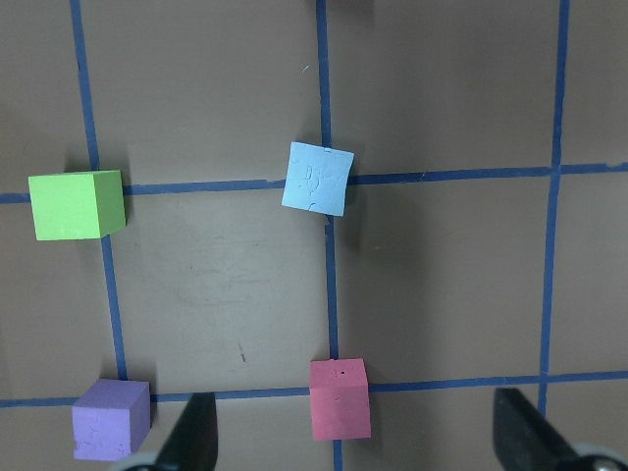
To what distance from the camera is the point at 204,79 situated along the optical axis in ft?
1.494

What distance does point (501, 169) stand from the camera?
1.576ft

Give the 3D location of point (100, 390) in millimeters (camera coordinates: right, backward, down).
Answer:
(-236, -488, 166)

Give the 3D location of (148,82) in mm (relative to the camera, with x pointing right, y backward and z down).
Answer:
(-172, -454, -150)

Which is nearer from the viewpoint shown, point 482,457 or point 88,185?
point 88,185

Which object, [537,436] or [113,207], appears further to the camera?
[113,207]

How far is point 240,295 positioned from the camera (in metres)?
0.501

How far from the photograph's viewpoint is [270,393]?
52.6 cm

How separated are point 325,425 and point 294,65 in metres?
0.361

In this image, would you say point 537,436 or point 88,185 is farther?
point 88,185

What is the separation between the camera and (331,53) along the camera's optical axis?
452 millimetres

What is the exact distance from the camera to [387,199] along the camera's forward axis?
0.484 metres

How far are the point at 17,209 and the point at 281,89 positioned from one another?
30.2 centimetres

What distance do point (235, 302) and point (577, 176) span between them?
388mm

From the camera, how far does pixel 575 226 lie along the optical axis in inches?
19.53

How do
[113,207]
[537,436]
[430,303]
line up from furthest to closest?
[430,303] → [113,207] → [537,436]

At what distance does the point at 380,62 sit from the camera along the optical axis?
1.491 ft

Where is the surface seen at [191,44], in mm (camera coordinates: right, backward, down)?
(-127, -447, -185)

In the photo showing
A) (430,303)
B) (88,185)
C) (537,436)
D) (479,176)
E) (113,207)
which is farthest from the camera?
(430,303)

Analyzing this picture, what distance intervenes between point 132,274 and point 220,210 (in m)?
0.119

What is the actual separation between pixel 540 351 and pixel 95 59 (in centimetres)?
57.1

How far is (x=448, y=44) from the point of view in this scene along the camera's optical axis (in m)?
0.452

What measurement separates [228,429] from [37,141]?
0.376 m
